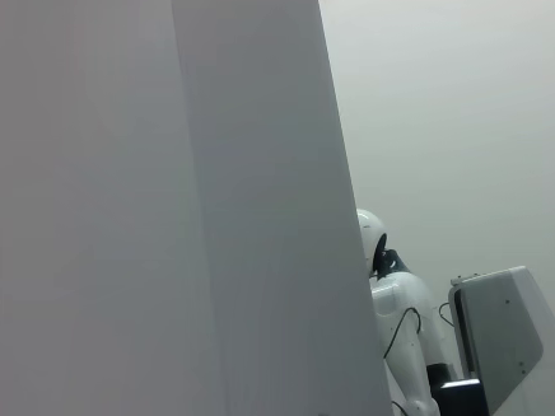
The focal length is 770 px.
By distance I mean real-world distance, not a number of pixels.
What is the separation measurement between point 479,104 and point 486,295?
1.388 meters

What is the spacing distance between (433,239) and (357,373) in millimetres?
2189

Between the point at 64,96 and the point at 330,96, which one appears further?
the point at 330,96

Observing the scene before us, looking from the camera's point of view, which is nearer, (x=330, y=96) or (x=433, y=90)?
(x=330, y=96)

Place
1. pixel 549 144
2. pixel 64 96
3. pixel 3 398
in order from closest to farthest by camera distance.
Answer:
pixel 3 398, pixel 64 96, pixel 549 144

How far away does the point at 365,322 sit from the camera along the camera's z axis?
1258 mm

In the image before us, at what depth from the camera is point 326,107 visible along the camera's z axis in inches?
52.51

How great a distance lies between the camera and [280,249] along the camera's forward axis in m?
1.089

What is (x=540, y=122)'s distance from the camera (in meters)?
3.195

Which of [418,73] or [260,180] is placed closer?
[260,180]

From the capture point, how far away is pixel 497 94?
10.932ft

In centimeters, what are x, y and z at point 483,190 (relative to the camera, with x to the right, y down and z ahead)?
(86.2, -7.5, 324.6)

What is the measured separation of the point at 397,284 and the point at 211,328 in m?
1.444

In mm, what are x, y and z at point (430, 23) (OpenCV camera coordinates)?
(712, -858, 3619)

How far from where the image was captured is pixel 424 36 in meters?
3.618

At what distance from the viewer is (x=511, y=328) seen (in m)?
2.154

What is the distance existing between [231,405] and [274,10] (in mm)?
657

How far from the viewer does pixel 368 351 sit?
4.068ft

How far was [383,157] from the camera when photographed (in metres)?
3.551

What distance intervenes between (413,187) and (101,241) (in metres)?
2.760

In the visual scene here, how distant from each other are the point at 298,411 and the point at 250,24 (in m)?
0.574

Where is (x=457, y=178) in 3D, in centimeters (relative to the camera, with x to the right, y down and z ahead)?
(77.3, -12.6, 332.1)

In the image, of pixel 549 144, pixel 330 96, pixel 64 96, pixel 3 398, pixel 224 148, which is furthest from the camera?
pixel 549 144
